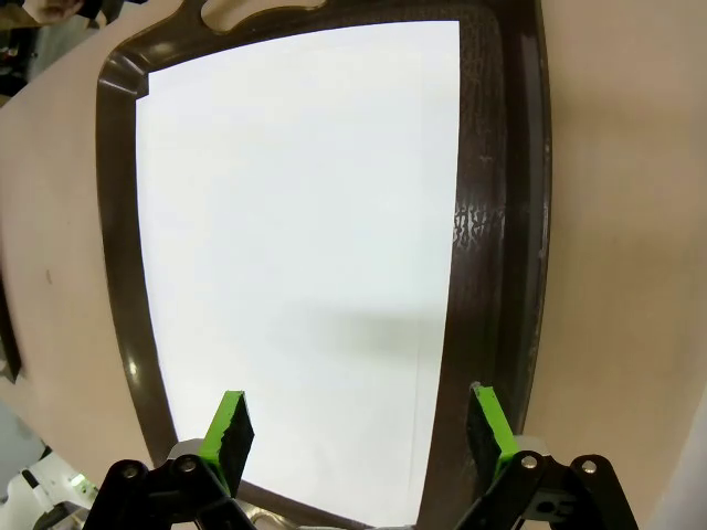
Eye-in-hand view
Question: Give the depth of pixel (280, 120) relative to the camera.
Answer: 0.209 meters

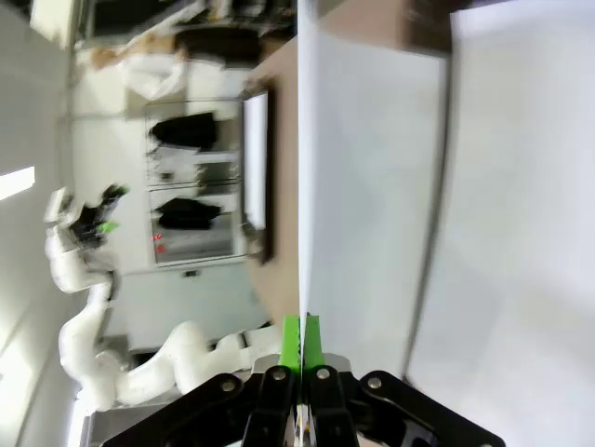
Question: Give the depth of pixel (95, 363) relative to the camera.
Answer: 0.811 meters

